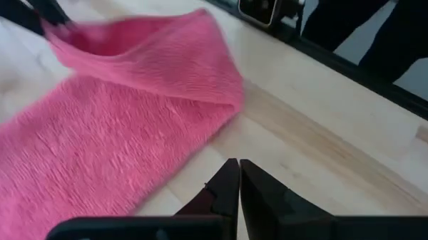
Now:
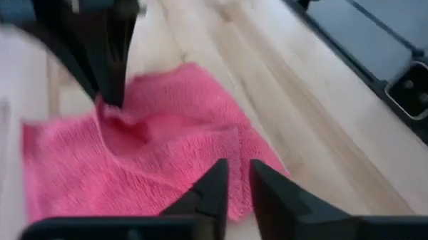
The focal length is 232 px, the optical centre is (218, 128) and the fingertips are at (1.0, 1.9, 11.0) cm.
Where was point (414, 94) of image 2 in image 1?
[258, 3]
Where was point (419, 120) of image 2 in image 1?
[270, 26]
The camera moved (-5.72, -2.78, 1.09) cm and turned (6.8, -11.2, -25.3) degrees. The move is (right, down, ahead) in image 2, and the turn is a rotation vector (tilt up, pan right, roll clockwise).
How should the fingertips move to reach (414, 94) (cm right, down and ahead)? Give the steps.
Match in image 1: (258, 3)
Lens distortion: small
Corrected for the turn = (258, 3) rotated by (-6.8, 11.2, 25.3) degrees = (348, 67)
Shift in x = 348 - 414 = -66 px
Pixels from centre = 348 - 218 = 130 px
Depth = (focal length * move right - pixels from centre * move ahead) / shift = (232 * (-5.72) - 130 * 1.09) / (-66) = (-1327.04 - 141.7) / (-66) = -1468.74 / (-66) = 22.3 cm
Right of the camera ≈ 19.1 cm
Down from the camera ≈ -3.3 cm
From the fingertips = (right, down, depth) - fingertips = (19.1, -3.3, 22.3) - (1.0, 1.9, 11.0) = (18.1, -5.2, 11.3) cm
Would the fingertips close on that exact spot? no
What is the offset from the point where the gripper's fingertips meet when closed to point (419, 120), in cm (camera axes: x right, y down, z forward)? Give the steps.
Match in image 1: (270, 26)
Lens distortion: small
Corrected for the turn = (270, 26) rotated by (-6.8, 11.2, 25.3) degrees = (352, 93)
Shift in x = 352 - 419 = -67 px
Pixels from centre = 352 - 218 = 134 px
Depth = (focal length * move right - pixels from centre * move ahead) / shift = (232 * (-5.72) - 134 * 1.09) / (-67) = (-1327.04 - 146.06) / (-67) = -1473.1 / (-67) = 22.0 cm
Right of the camera ≈ 19.4 cm
Down from the camera ≈ -0.7 cm
From the fingertips = (right, down, depth) - fingertips = (19.4, -0.7, 22.0) - (1.0, 1.9, 11.0) = (18.4, -2.6, 11.0) cm
Would the fingertips close on that exact spot? no
